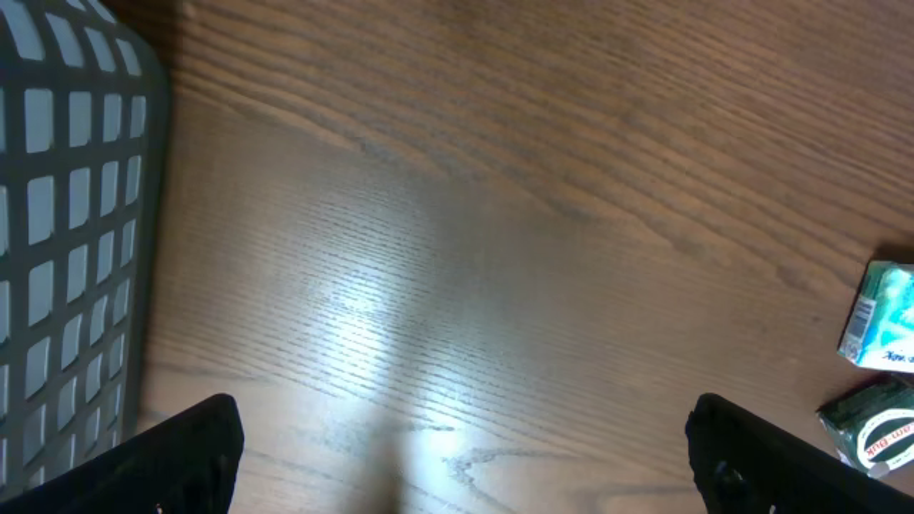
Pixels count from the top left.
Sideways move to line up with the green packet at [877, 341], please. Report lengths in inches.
11.7 inches to the right
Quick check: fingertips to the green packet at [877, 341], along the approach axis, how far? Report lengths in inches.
7.7 inches
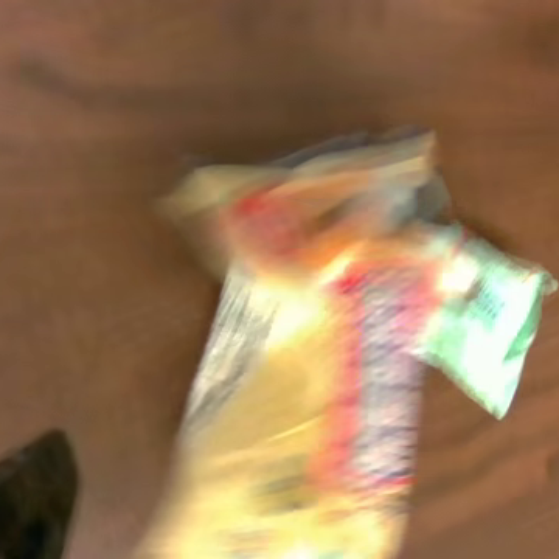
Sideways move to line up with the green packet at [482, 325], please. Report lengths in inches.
3.2 inches to the right
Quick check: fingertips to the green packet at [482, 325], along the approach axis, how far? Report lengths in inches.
5.6 inches
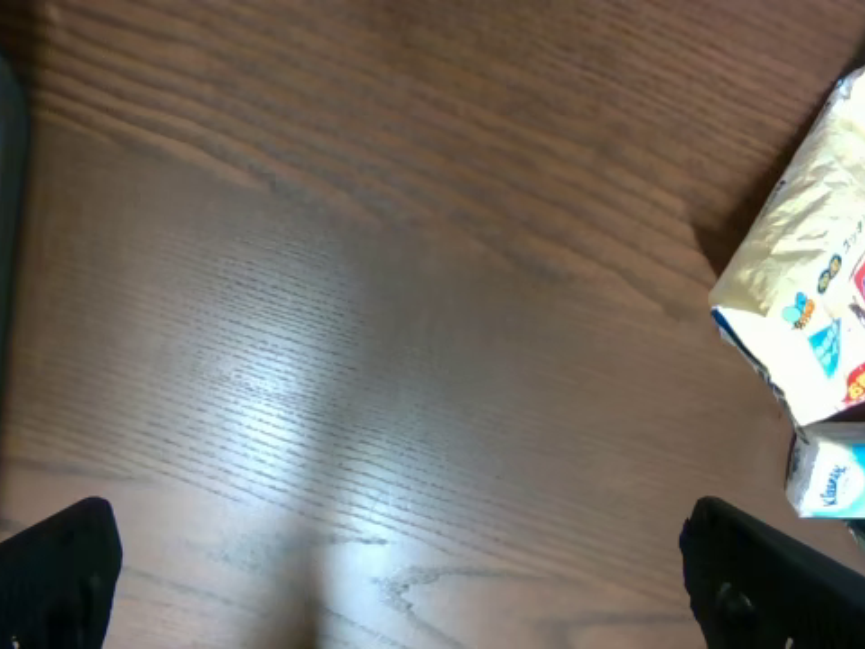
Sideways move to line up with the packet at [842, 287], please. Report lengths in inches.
8.3 inches to the right
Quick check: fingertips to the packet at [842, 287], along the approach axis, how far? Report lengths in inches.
7.2 inches
